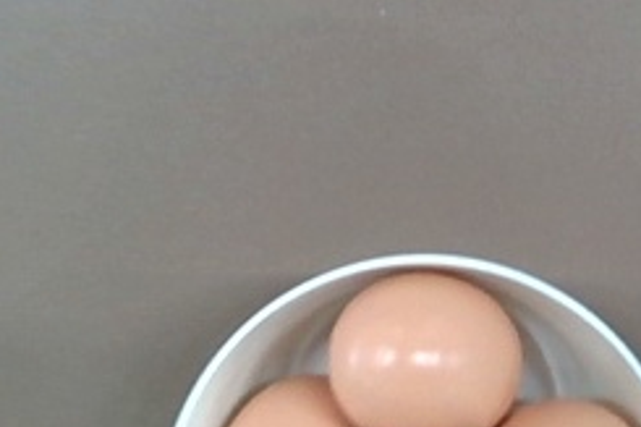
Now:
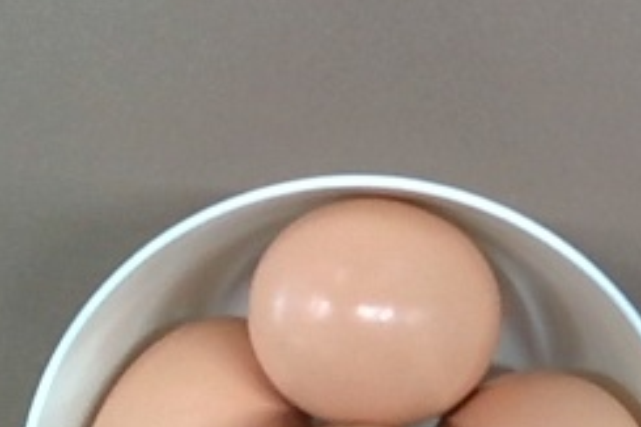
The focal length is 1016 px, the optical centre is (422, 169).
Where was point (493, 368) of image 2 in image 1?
[519, 398]
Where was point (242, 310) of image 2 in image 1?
[320, 367]
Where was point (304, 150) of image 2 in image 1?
[358, 239]
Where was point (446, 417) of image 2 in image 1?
out of view
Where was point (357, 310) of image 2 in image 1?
[412, 359]
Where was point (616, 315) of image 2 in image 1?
[611, 350]
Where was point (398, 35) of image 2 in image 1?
[426, 142]
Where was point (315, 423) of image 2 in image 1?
out of view
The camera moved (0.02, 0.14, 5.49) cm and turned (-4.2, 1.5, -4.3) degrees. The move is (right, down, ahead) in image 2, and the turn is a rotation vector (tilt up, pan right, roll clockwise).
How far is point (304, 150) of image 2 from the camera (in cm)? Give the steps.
Same point in image 1: (358, 239)
Lens distortion: small
With the camera's turn undone = (358, 239) rotated by (4.2, -1.5, 4.3) degrees = (329, 159)
Disparity in x = 329 − 304 = 25 px
Pixels from centre = 329 − 422 = -93 px
Depth = (focal length × move right − pixels from centre × move ahead) / disparity = (1016 × 0.02 − (-93) × 5.49) / 25 = (20.32 − (-510.57)) / 25 = 530.89 / 25 = 21.2 cm
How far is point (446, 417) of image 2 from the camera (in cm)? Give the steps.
Same point in image 1: out of view, so can't triangulate
Depth ≈ 18.3 cm
